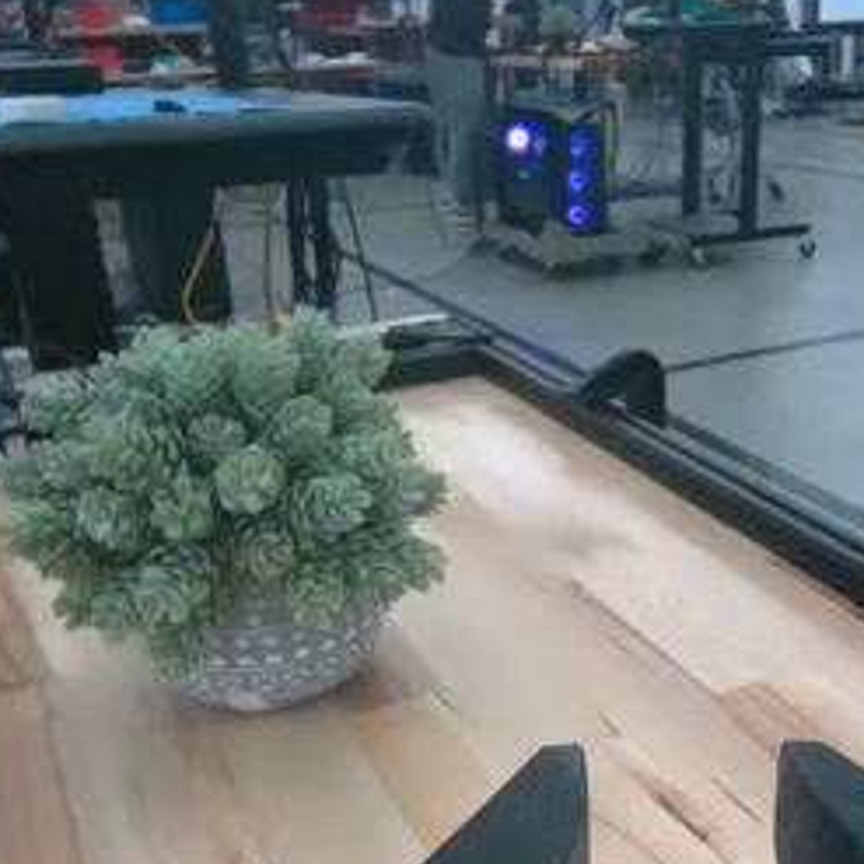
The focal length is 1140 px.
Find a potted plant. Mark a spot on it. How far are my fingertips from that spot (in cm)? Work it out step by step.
Where the fingertips would meet: pixel (682, 781), depth ≈ 10.9 cm
Potted plant: pixel (215, 491), depth ≈ 35.6 cm
Forward = object depth - fingertip depth = 35.6 - 10.9 = 24.7 cm
Right of the fingertips ≈ -12.3 cm
Down from the fingertips ≈ -4.9 cm
Straight-line distance = √(forward² + right² + down²) = √(24.7² + (-12.3)² + (-4.9)²) = 28.0 cm
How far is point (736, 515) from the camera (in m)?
0.574
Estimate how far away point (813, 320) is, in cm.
393.7
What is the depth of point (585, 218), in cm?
451.3
